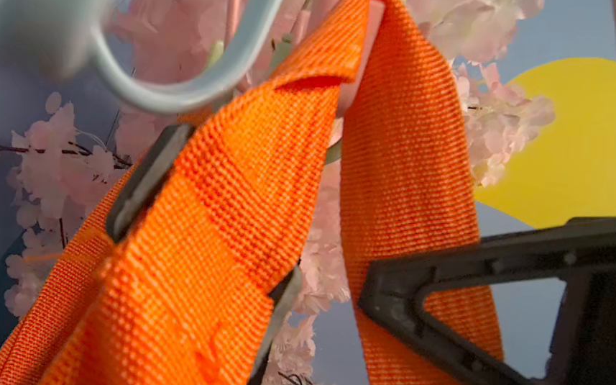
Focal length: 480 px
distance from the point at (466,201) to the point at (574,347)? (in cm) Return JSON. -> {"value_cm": 4.5}
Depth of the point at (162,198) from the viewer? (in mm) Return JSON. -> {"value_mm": 85}
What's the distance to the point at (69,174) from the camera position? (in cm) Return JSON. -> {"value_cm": 36.0}
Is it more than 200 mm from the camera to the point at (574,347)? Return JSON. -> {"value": false}
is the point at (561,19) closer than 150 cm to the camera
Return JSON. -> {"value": true}
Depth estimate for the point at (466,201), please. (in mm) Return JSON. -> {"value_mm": 153}
